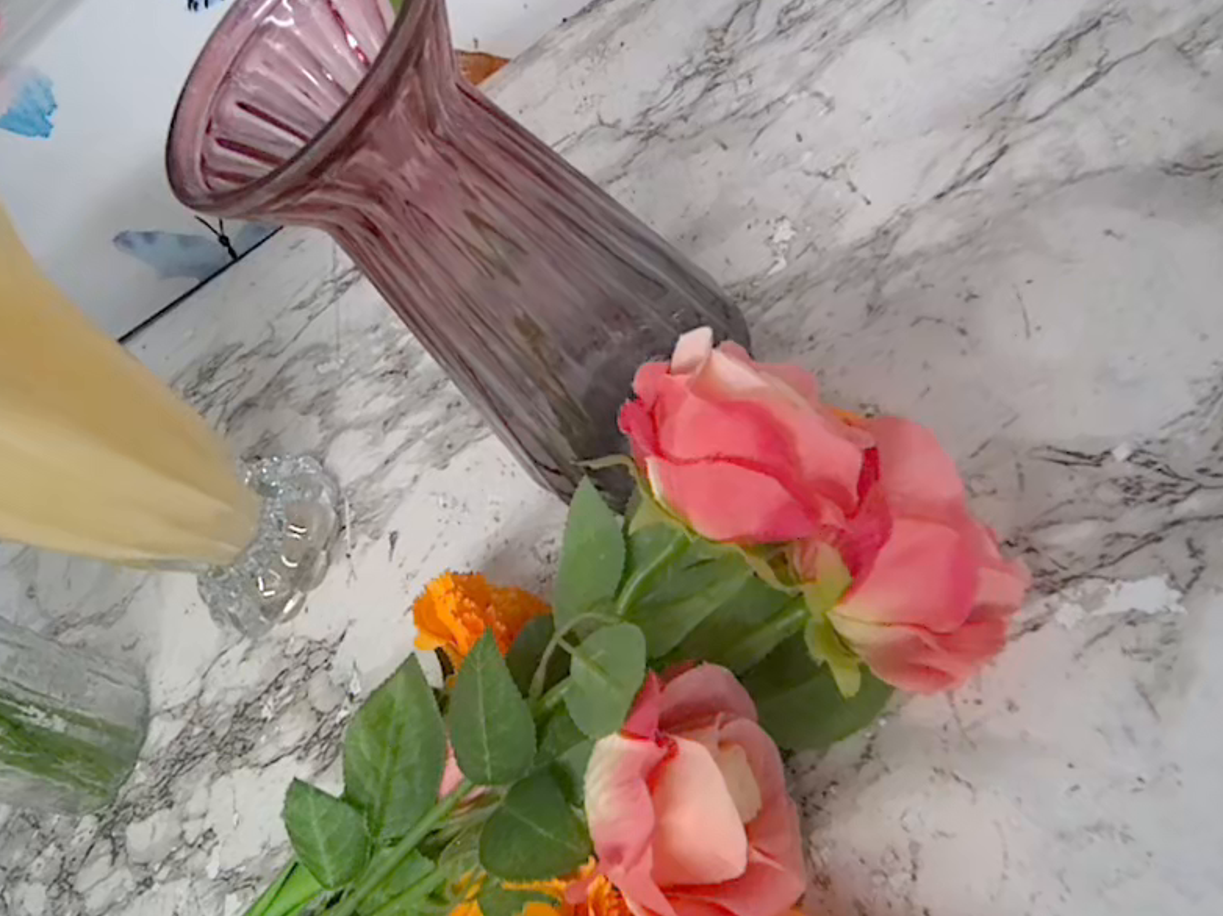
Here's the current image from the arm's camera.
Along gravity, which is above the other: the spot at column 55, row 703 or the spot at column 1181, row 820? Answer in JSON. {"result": "spot at column 55, row 703"}
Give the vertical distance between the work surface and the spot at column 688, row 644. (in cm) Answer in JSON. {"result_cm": 4.9}
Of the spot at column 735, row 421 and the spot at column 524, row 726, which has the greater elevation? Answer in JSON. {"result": "spot at column 735, row 421"}
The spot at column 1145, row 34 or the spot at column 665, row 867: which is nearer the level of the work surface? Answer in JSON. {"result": "spot at column 1145, row 34"}
